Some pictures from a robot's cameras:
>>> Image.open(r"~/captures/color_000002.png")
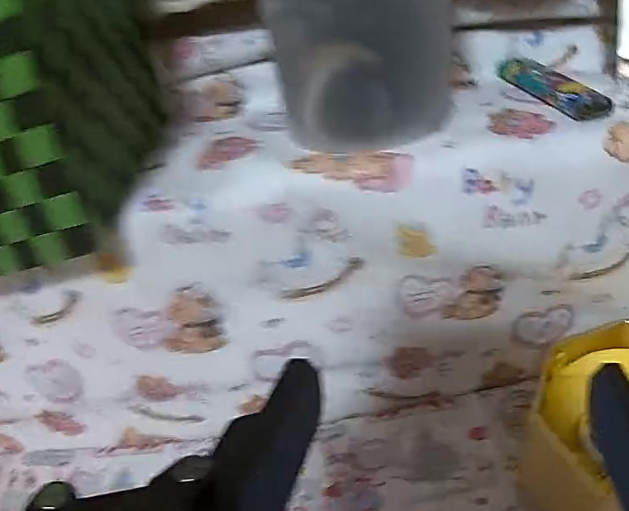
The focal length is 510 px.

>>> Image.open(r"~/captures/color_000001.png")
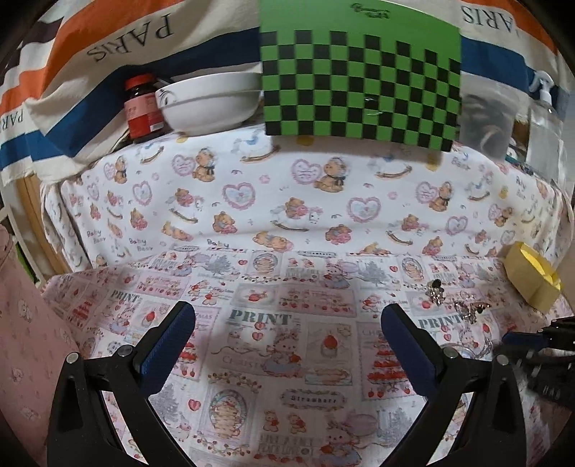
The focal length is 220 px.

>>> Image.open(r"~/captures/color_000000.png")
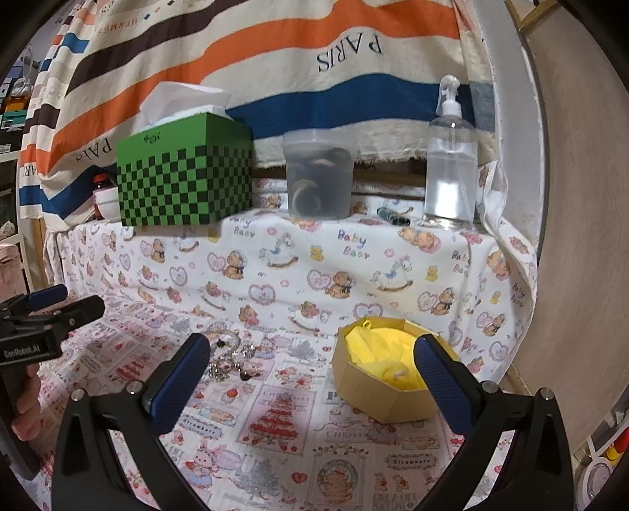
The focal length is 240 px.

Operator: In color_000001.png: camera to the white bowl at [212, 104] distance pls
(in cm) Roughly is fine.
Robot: 17 centimetres
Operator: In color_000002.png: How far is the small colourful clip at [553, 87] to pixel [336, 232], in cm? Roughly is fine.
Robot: 12 centimetres
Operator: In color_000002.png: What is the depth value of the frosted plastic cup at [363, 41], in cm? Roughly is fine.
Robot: 18 centimetres
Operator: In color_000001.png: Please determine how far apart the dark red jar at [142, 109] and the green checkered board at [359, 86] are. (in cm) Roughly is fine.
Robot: 27 centimetres
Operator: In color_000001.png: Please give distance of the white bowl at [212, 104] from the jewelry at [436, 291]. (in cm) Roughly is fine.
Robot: 30 centimetres
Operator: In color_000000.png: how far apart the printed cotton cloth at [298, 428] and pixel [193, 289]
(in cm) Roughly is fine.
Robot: 24 centimetres
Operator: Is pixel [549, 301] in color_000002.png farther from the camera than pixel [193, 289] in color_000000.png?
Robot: No
